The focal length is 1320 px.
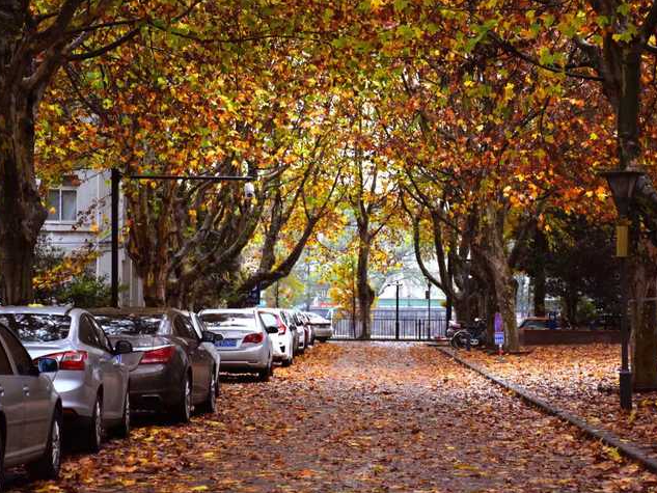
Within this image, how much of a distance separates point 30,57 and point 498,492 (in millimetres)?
10467

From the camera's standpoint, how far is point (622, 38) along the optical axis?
17515 mm

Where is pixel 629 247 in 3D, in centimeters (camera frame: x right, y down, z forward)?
(432, 1, 1895)

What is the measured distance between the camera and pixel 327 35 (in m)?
23.4

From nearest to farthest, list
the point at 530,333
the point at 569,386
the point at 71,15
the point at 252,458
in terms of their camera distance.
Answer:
the point at 252,458, the point at 71,15, the point at 569,386, the point at 530,333

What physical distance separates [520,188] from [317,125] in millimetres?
6747

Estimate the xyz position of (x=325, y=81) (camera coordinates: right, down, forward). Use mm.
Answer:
(-75, -3972, 31896)

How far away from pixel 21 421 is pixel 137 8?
13365mm

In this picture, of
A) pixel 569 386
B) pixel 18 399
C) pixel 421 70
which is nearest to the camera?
pixel 18 399

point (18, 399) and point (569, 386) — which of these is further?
point (569, 386)

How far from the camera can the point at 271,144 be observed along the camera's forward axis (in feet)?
122

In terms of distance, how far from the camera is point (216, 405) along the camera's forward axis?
22041 mm

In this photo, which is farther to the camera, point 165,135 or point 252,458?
point 165,135

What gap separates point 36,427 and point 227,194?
1128 inches

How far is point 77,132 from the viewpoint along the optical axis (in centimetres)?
3011

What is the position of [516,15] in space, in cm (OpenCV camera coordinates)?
(315, -388, 2215)

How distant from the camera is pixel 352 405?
876 inches

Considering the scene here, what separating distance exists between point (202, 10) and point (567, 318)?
39.7 meters

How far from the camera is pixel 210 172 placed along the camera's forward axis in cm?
3845

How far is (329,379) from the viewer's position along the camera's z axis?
30.9 metres

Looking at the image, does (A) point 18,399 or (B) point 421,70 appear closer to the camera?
(A) point 18,399

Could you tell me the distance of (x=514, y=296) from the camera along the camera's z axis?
1654 inches

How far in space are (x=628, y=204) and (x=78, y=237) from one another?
41.8 meters
